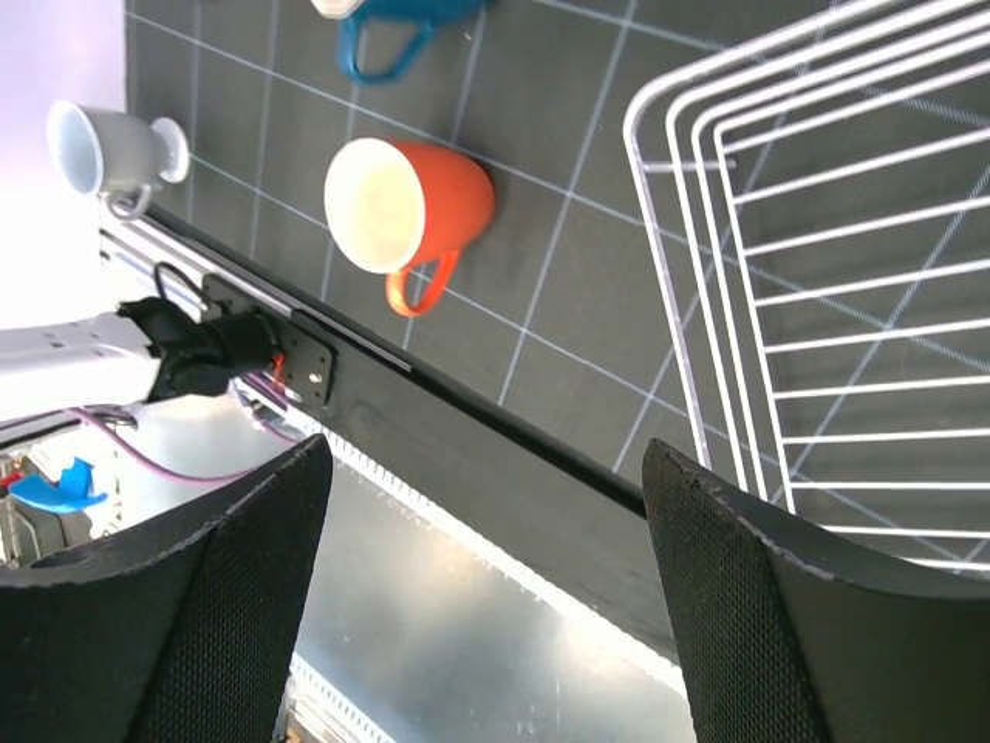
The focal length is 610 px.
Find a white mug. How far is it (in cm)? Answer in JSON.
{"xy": [112, 155], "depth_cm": 55.9}
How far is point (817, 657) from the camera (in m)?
0.067
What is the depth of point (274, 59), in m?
0.527
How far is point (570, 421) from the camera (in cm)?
47.2
